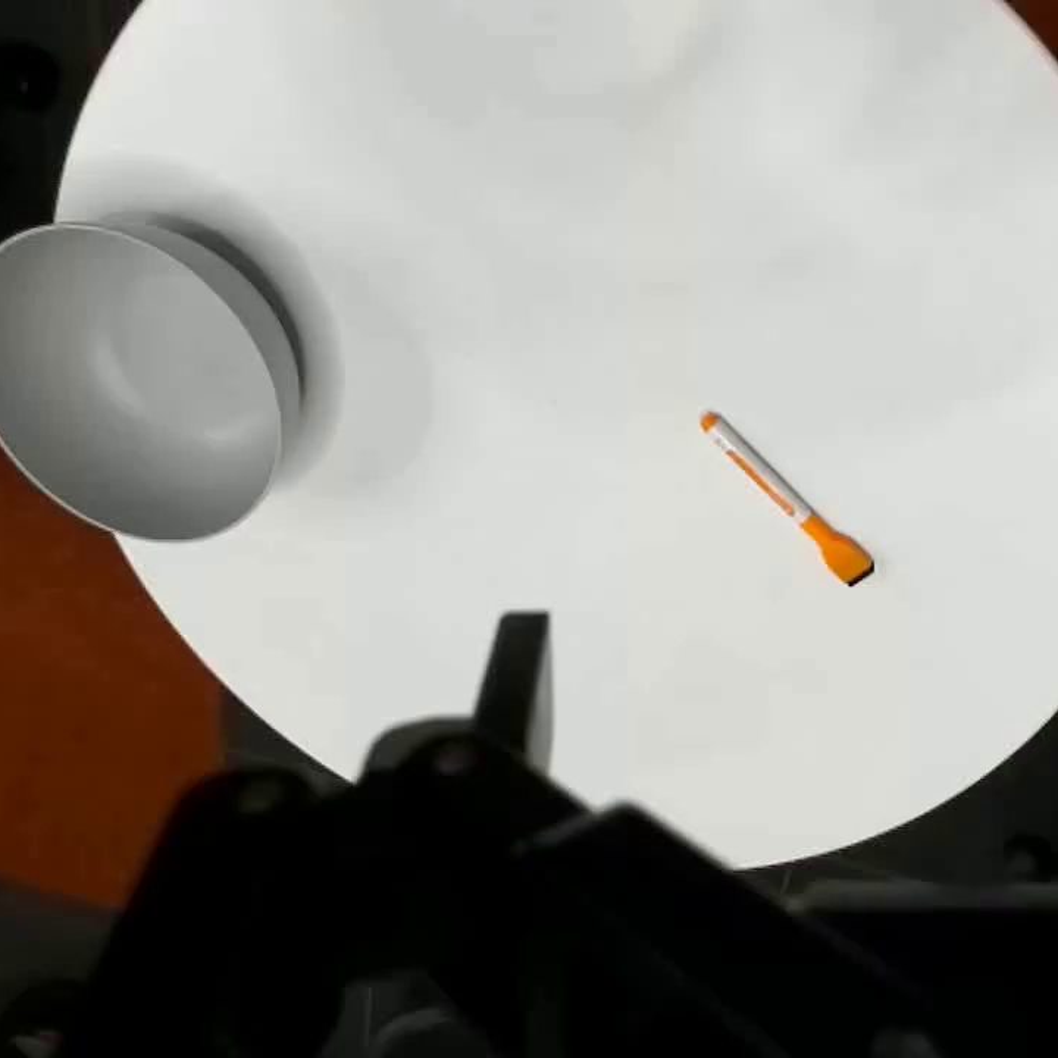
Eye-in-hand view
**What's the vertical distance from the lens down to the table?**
It's 50.9 cm up.

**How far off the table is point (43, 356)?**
Its height is 1.7 cm.

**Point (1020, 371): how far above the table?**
Its height is 0.0 cm.

